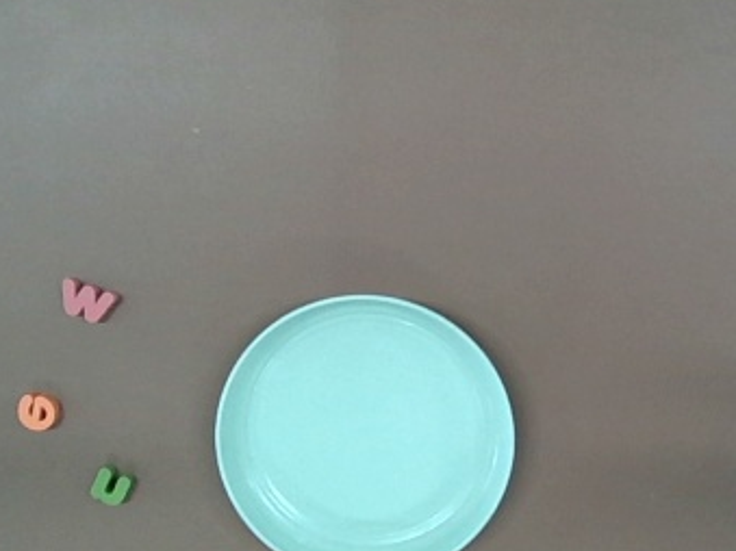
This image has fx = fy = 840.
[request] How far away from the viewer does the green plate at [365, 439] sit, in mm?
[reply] roughly 581 mm
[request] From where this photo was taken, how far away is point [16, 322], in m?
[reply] roughly 0.607 m
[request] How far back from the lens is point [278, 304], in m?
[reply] roughly 0.583 m
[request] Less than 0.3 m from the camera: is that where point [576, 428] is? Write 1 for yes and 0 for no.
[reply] 0
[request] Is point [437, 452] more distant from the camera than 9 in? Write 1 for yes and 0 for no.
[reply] 1
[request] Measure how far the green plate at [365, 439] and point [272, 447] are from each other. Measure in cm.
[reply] roughly 6.5 cm
